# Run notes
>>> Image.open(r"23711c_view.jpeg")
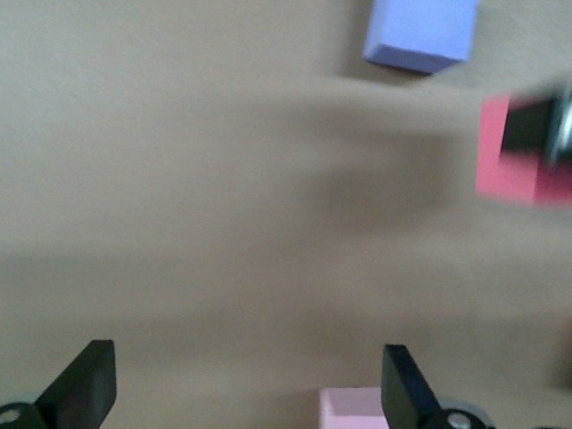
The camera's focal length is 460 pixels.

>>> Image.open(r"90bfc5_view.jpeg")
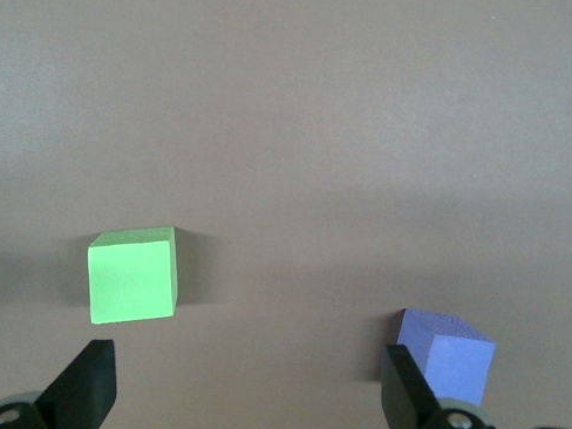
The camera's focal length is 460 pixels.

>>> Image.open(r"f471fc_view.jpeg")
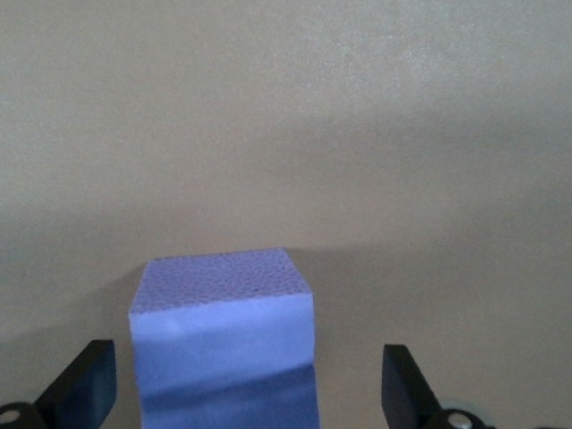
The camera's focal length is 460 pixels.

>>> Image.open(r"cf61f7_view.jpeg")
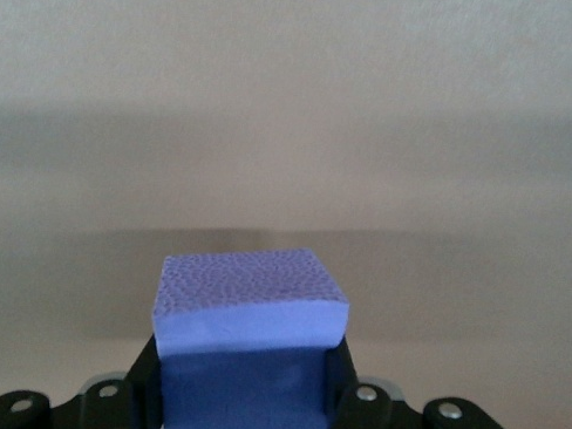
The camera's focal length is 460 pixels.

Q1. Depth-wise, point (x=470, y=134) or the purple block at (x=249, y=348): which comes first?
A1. Point (x=470, y=134) and the purple block at (x=249, y=348) differ in depth, and the closer of them is the purple block at (x=249, y=348).

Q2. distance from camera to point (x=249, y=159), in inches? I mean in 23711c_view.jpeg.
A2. The distance between the camera and point (x=249, y=159) comes out to 14 inches.

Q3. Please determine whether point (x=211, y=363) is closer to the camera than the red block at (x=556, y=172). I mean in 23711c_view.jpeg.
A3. no

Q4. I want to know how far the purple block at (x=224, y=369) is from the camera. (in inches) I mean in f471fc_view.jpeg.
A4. The purple block at (x=224, y=369) is at a depth of 6 inches.

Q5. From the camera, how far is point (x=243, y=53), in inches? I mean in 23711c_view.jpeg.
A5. Point (x=243, y=53) sits 14 inches from the camera.

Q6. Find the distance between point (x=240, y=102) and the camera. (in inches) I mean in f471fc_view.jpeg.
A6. Looking through the camera, point (x=240, y=102) is about 7 inches away.

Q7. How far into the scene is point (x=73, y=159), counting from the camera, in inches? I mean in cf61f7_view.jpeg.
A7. The estimated depth of point (x=73, y=159) from the camera is 9 inches.

